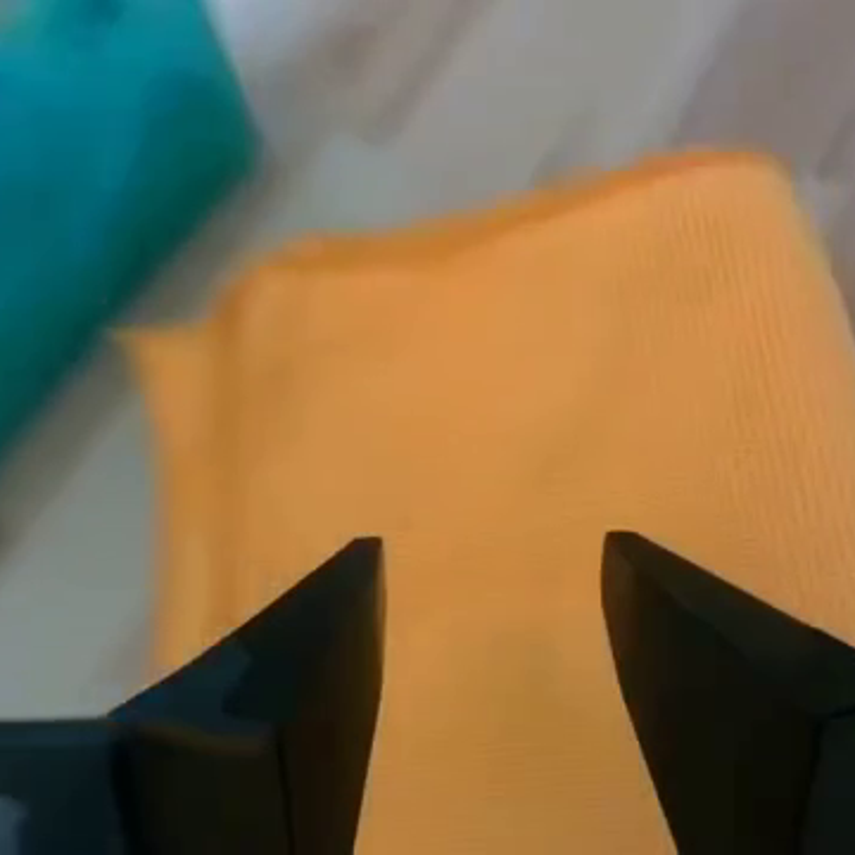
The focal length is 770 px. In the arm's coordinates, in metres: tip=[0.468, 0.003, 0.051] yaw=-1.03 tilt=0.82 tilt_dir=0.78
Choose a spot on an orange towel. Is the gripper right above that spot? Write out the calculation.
Orange towel: pixel (530, 376)
Spot straight below the gripper: (528, 631)
Error right in the image: about 0.004 m
Error up in the image: about 0.054 m
Image right, in the arm's axes = (cos(yaw), sin(yaw)) = (cos(-1.03), sin(-1.03)) = (0.515, -0.857)
Image up, in the arm's axes = (-sin(yaw), cos(yaw)) = (0.857, 0.515)
Move = error right * image right + error up * image up = 0.004 * (0.515, -0.857) + 0.054 * (0.857, 0.515) = (0.048, 0.024) m
Goal = tip + move = (0.468, 0.003) + (0.048, 0.024) = (0.516, 0.027) m
Distance to move = sqrt(0.048^2 + 0.024^2) = 0.054 m
Lined up (within 0.02 m)? 0.054 >= 0.02, so no
